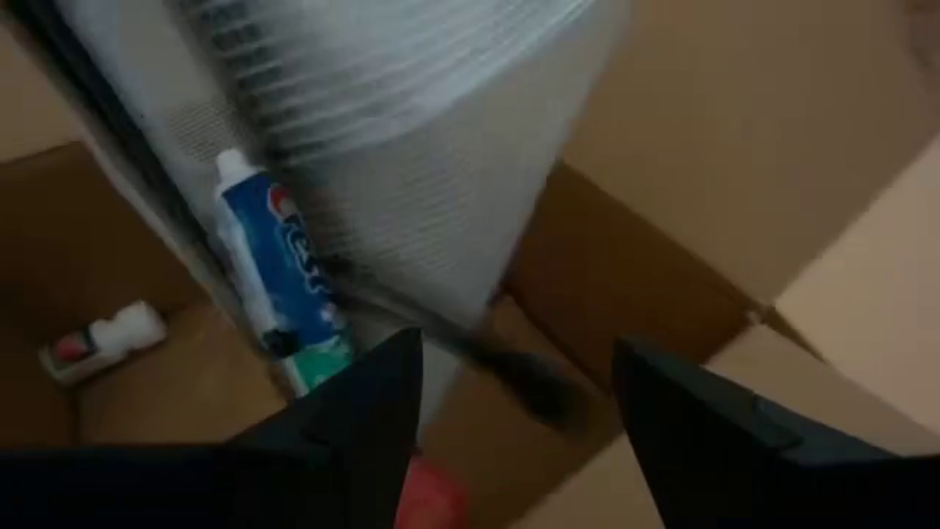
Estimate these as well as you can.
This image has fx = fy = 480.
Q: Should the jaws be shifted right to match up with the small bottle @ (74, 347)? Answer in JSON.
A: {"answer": false}
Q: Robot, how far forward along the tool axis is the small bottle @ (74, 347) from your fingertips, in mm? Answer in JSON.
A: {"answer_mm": 219}
